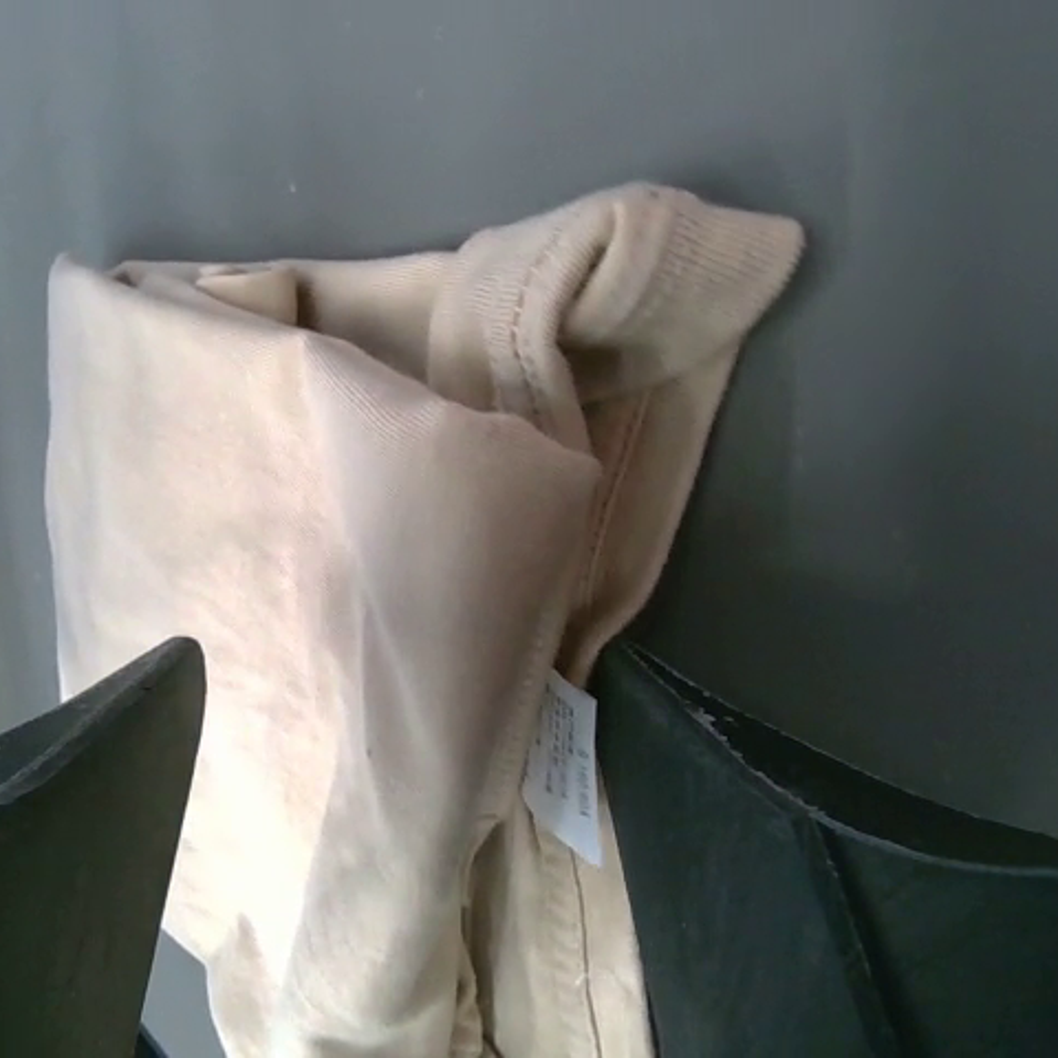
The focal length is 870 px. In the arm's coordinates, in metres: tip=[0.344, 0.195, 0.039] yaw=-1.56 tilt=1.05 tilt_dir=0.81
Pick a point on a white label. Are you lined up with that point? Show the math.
White label: pixel (560, 772)
Going straight down, the gripper lands at: (399, 653)
Gap right in the image ~ 0.025 m
Gap up in the image ~ -0.017 m
Image right, in the arm's axes = (cos(yaw), sin(yaw)) = (cos(-1.56), sin(-1.56)) = (0.011, -1.000)
Image up, in the arm's axes = (-sin(yaw), cos(yaw)) = (1.000, 0.011)
Move = gap right * image right + gap up * image up = 0.025 * (0.011, -1.000) + (-0.017) * (1.000, 0.011) = (-0.017, -0.025) m
Goal = tip + move = (0.344, 0.195) + (-0.017, -0.025) = (0.327, 0.170) m
Length of the move = sqrt((-0.017)**2 + (-0.025)**2) = 0.030 m
Lined up (within 0.02 m)? 0.030 >= 0.02, so no
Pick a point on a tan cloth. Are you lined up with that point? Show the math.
Tan cloth: pixel (389, 479)
Going straight down, the gripper lands at: (399, 653)
Gap right in the image ~ 0.009 m
Gap up in the image ~ 0.032 m
Image right, in the arm's axes = (cos(yaw), sin(yaw)) = (cos(-1.56), sin(-1.56)) = (0.011, -1.000)
Image up, in the arm's axes = (-sin(yaw), cos(yaw)) = (1.000, 0.011)
Move = gap right * image right + gap up * image up = 0.009 * (0.011, -1.000) + 0.032 * (1.000, 0.011) = (0.032, -0.009) m
Goal = tip + move = (0.344, 0.195) + (0.032, -0.009) = (0.376, 0.186) m
Length of the move = sqrt(0.032**2 + (-0.009)**2) = 0.033 m
Lined up (within 0.02 m)? 0.033 >= 0.02, so no
